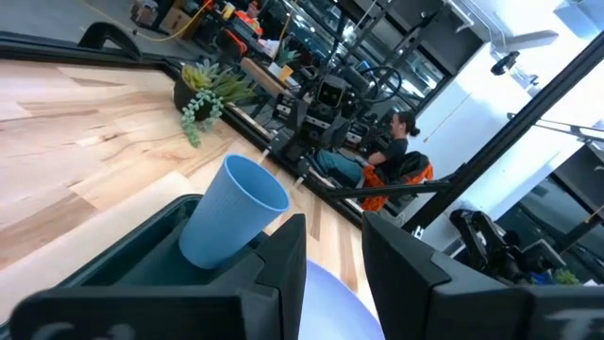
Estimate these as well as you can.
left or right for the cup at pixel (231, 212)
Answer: left
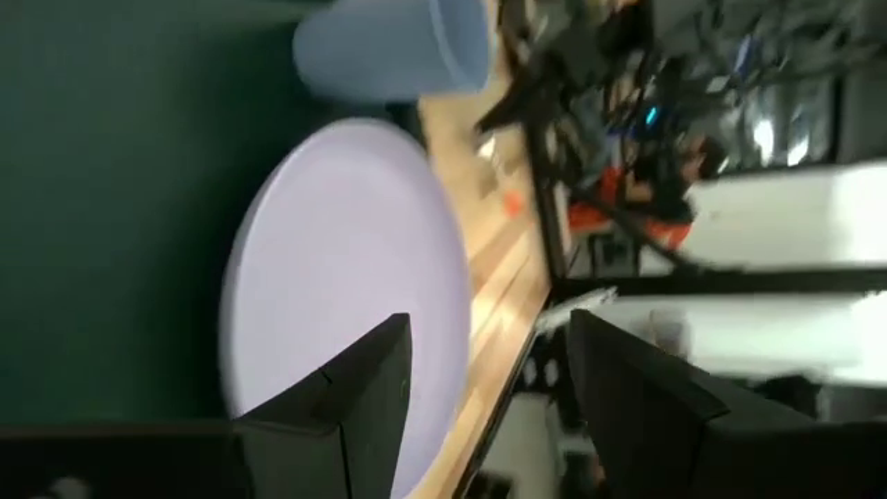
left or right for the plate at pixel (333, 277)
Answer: left
